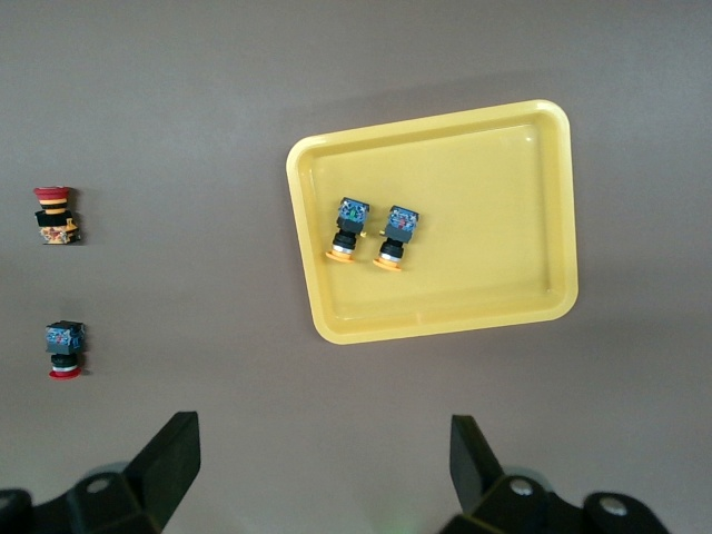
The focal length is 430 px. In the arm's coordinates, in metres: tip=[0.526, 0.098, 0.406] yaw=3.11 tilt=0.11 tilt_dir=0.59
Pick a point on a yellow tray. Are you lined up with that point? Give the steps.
Yellow tray: pixel (483, 175)
Where the gripper would land: (375, 261)
Gap right in the image ~ 0.133 m
Gap up in the image ~ 0.105 m
Image right, in the arm's axes = (cos(yaw), sin(yaw)) = (cos(3.11), sin(3.11)) = (-1.000, 0.032)
Image up, in the arm's axes = (-sin(yaw), cos(yaw)) = (-0.032, -1.000)
Move = gap right * image right + gap up * image up = 0.133 * (-1.000, 0.032) + 0.105 * (-0.032, -1.000) = (-0.136, -0.101) m
Target = tip + move = (0.526, 0.098) + (-0.136, -0.101) = (0.390, -0.003) m
Length of the move = sqrt((-0.136)**2 + (-0.101)**2) = 0.169 m
Lined up (within 0.02 m)? 0.169 >= 0.02, so no
